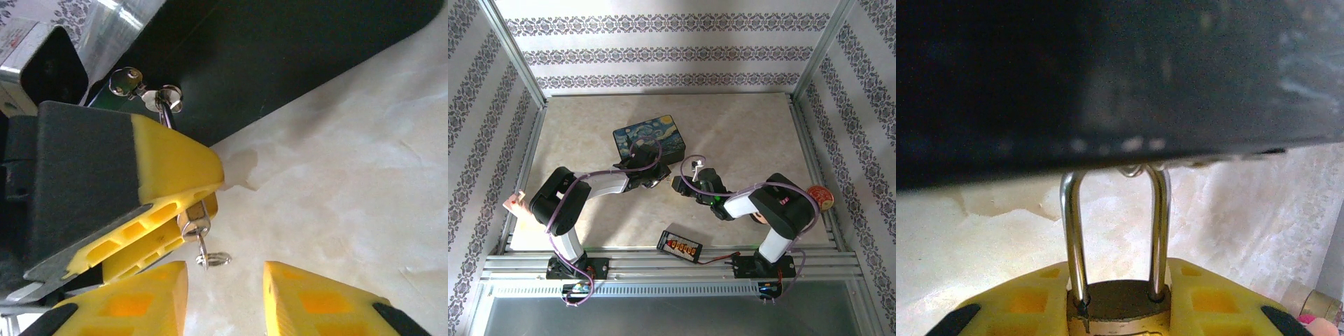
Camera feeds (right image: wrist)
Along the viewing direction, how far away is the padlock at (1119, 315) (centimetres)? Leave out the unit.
7.1
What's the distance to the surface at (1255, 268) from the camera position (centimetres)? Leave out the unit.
27.7
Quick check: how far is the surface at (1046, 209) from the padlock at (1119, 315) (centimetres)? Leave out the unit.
5.3
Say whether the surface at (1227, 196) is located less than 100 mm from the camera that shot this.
No.
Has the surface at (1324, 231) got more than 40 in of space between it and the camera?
No.
